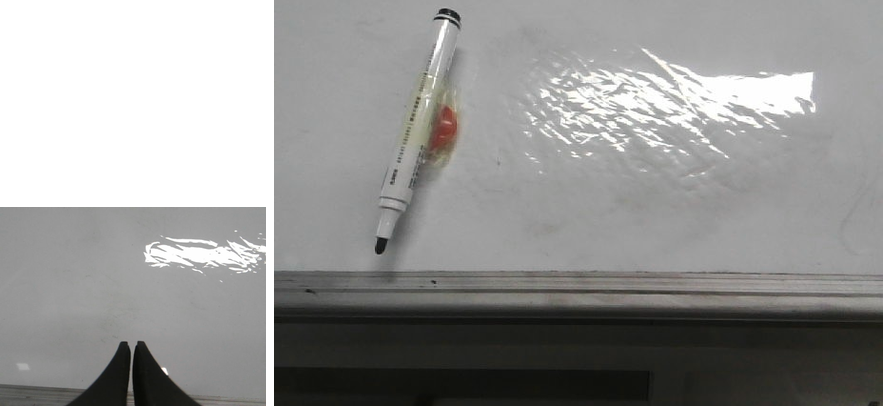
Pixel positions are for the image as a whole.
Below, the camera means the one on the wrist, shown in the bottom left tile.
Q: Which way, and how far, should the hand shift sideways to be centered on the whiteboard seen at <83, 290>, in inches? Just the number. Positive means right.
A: -1.9
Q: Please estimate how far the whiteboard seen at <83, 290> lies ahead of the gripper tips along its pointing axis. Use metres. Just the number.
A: 0.100
